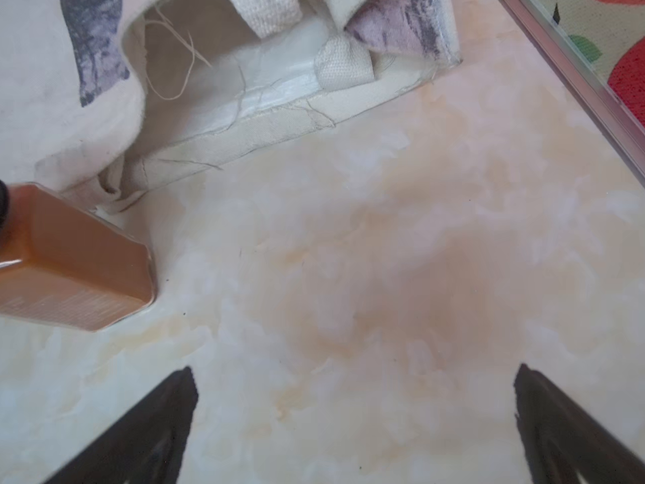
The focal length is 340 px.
Input: I need to center on the cloth bag located at (144,43). Shift left or right?
Output: left
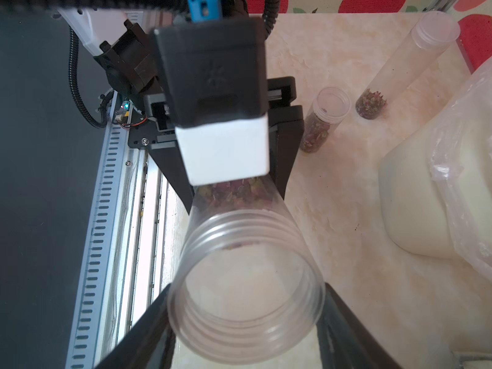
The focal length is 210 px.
Input: I need to center on the tall jar located at (433,33). Shift left or right?
Output: right
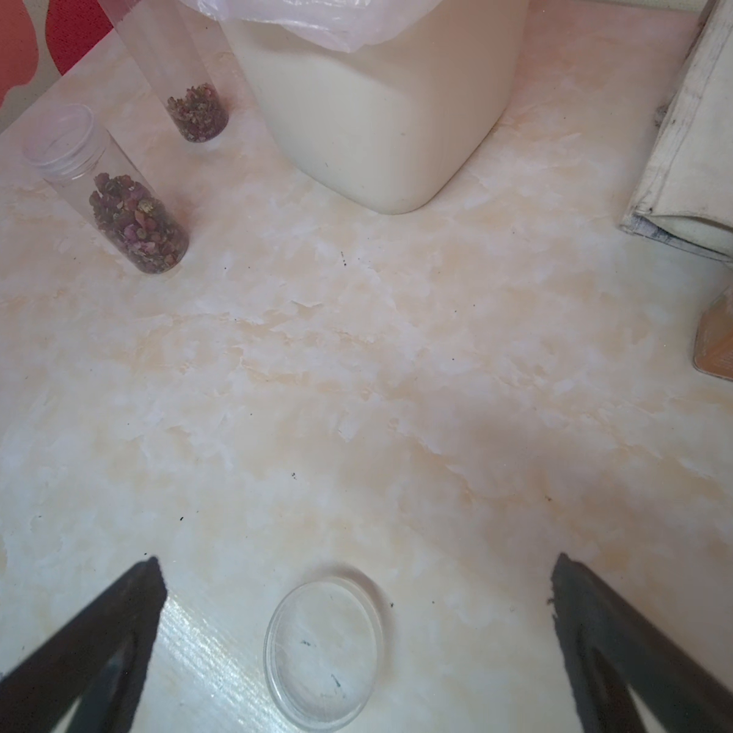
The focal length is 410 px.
Input: I need to center on the lid located at (324,637). Shift left or right?
Output: left
